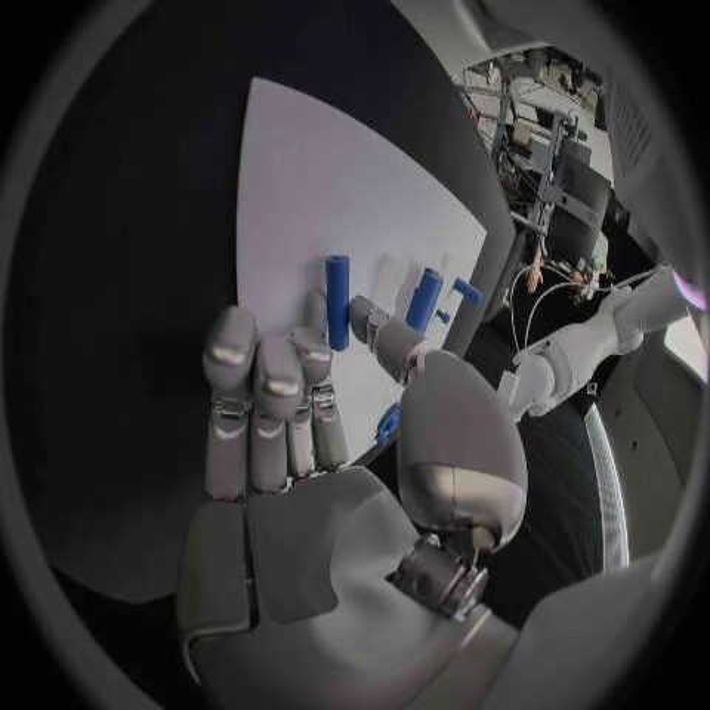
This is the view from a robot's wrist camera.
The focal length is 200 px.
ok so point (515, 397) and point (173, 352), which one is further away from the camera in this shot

point (515, 397)

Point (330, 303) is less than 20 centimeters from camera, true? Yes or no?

yes

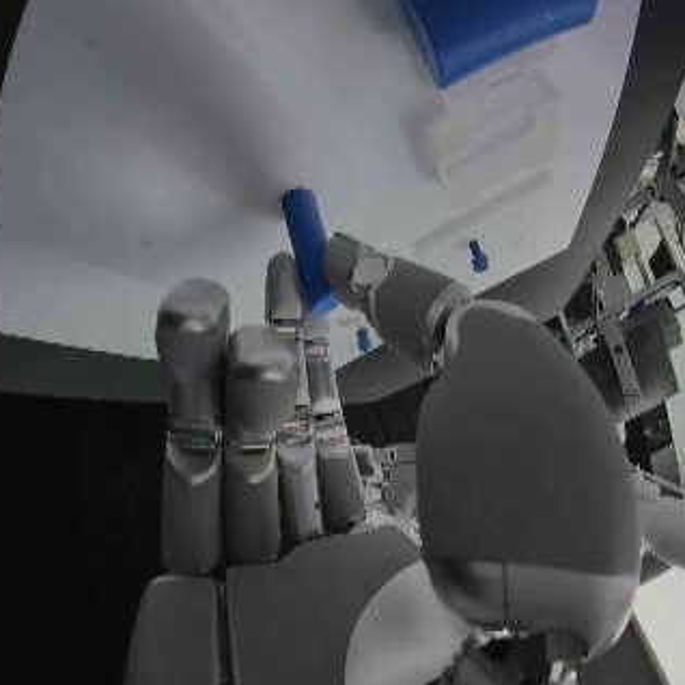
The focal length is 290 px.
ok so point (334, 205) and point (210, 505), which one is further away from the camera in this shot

point (334, 205)

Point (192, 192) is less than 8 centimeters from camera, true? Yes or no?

no

